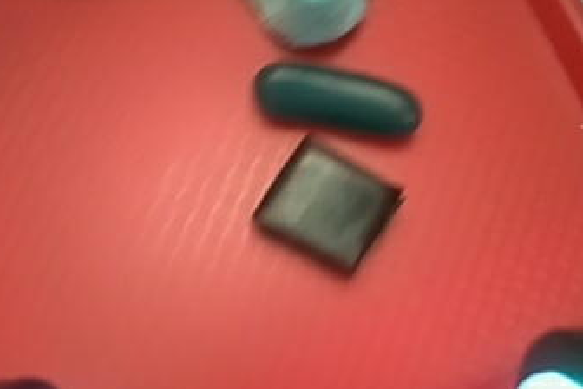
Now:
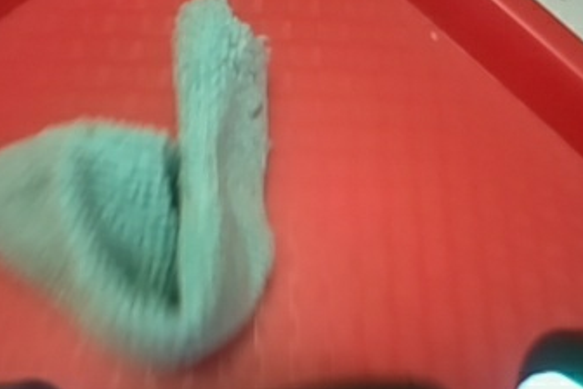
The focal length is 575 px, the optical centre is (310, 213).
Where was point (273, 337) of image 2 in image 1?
[347, 64]
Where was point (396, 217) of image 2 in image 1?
[433, 34]
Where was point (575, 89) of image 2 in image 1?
[557, 1]
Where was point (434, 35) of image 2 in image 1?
out of view
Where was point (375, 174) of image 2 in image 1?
[431, 10]
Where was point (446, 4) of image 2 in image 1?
out of view
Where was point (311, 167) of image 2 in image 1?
out of view
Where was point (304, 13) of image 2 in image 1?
out of view
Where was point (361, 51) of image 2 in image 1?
out of view
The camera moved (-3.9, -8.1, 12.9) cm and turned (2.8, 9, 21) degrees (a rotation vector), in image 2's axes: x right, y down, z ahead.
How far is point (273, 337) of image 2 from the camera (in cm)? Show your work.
In image 1: (347, 64)
Lens distortion: small
Corrected for the turn = (347, 64) rotated by (-2.8, -9, -21) degrees = (208, 105)
Disparity in y = 105 - 337 = -232 px
Pixels from centre = 105 - 213 = -108 px
Depth = (focal length * move down - pixels from centre * move ahead) / disparity = (575 * (-8.1) - (-108) * 12.9) / (-232) = (-4657.5 - (-1393.2)) / (-232) = -3264.3 / (-232) = 14.1 cm
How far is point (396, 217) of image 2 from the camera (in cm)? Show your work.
In image 1: (433, 34)
Lens distortion: small
Corrected for the turn = (433, 34) rotated by (-2.8, -9, -21) degrees = (277, 51)
Disparity in y = 51 - 217 = -166 px
Pixels from centre = 51 - 213 = -162 px
Depth = (focal length * move down - pixels from centre * move ahead) / disparity = (575 * (-8.1) - (-162) * 12.9) / (-166) = (-4657.5 - (-2089.8)) / (-166) = -2567.7 / (-166) = 15.5 cm
